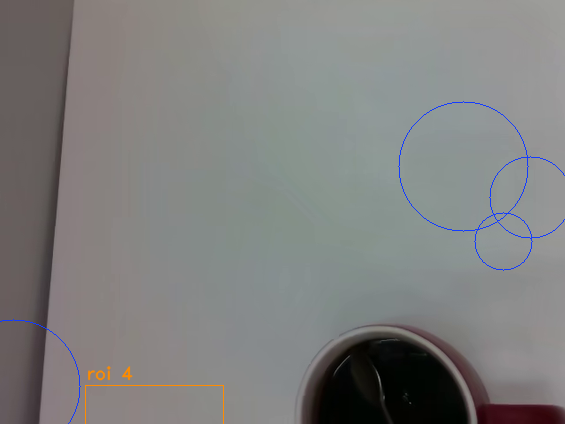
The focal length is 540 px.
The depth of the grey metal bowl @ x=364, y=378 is 0.286 metres.
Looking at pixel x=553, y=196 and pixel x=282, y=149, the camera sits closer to pixel x=553, y=196.
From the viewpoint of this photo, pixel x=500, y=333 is 0.306 metres away.
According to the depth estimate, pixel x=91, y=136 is 0.453 metres from the camera.
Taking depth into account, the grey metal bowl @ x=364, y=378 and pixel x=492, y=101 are 0.196 metres apart.
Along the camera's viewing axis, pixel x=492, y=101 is 0.350 metres out.
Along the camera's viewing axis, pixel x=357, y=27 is 0.402 metres out.
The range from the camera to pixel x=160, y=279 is 0.388 metres.
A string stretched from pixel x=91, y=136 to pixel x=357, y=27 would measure 0.233 metres.
